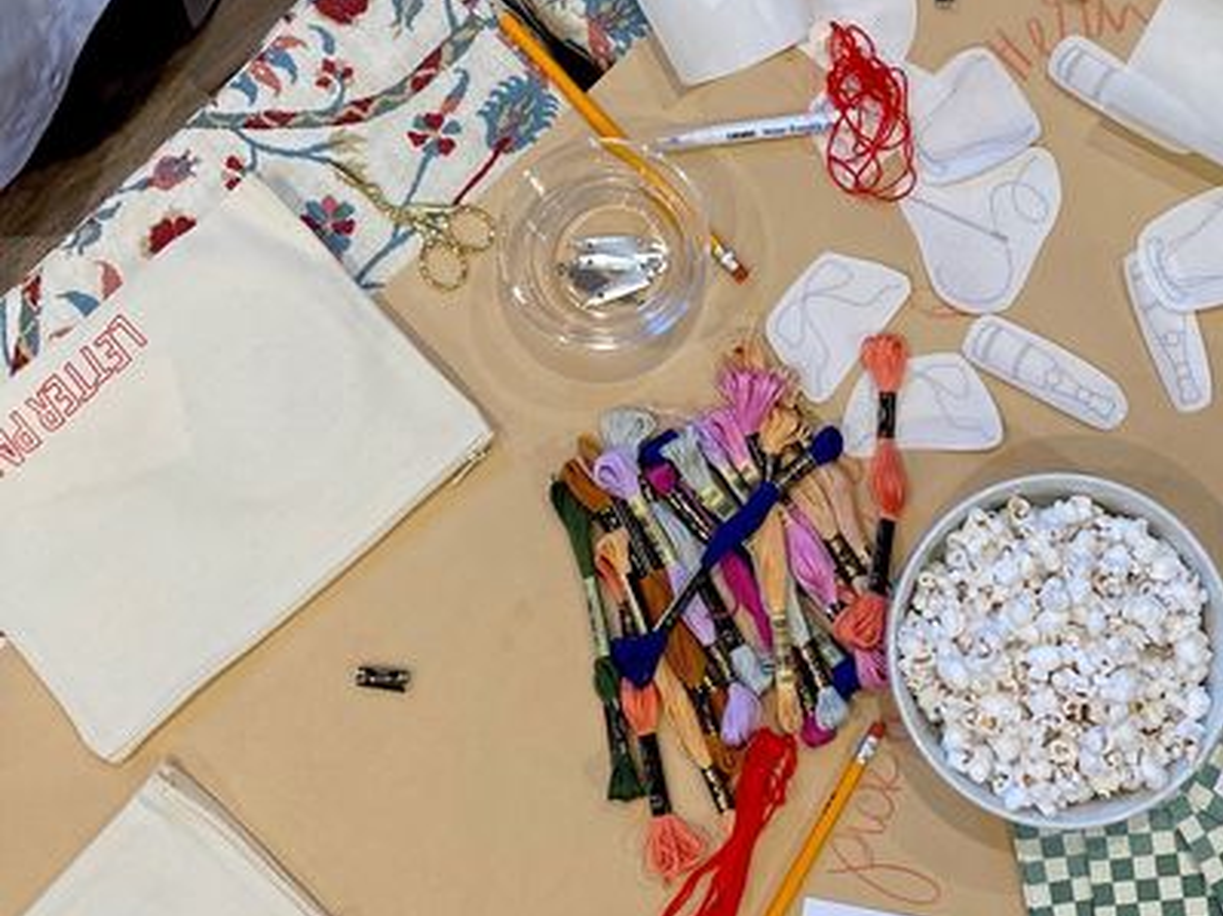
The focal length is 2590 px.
Euclidean distance the yellow pencil at pixel (x=783, y=902) to the white ceramic bowl at pixel (x=1212, y=626) ... 23.4 cm
measured depth of the white ceramic bowl at pixel (x=1212, y=626) ... 115.5 cm
sensor-to-yellow pencil at pixel (x=783, y=902) distance ... 119.1 cm
